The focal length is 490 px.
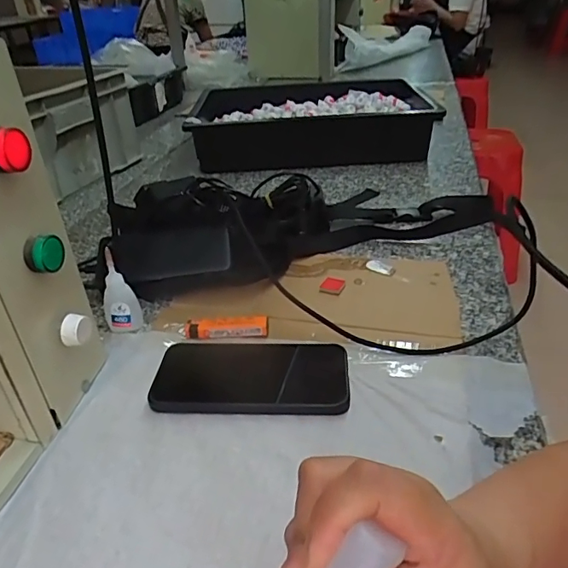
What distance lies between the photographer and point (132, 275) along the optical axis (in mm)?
582

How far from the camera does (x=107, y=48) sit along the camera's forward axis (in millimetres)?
1513

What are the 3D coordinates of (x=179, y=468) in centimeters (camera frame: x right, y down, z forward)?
(-7.5, 13.3, 35.4)

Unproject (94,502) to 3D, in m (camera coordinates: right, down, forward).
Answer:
(-0.130, 0.150, 0.337)

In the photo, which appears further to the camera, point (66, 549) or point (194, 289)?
point (194, 289)

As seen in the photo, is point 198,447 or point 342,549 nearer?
point 342,549

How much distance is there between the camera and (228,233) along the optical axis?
0.57 metres

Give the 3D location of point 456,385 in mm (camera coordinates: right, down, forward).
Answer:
(145, 86, 413)

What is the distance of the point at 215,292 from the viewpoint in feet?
1.81

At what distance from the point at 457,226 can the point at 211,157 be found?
46.1cm

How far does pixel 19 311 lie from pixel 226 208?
11.22 inches

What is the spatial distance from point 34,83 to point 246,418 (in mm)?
978

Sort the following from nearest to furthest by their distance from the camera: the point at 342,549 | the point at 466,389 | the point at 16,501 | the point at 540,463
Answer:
the point at 342,549, the point at 540,463, the point at 16,501, the point at 466,389

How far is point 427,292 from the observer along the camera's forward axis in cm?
54.1

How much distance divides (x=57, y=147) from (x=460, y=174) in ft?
2.17

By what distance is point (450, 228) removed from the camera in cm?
63.8

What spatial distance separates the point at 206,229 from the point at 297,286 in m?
0.13

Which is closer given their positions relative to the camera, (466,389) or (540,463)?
(540,463)

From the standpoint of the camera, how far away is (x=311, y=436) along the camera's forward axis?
0.37 meters

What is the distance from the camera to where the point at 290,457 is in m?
0.35

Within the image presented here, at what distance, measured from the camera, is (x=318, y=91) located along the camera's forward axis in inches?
41.95

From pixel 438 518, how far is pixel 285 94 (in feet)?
3.39

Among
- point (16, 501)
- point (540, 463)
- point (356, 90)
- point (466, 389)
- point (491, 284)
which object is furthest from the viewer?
point (356, 90)
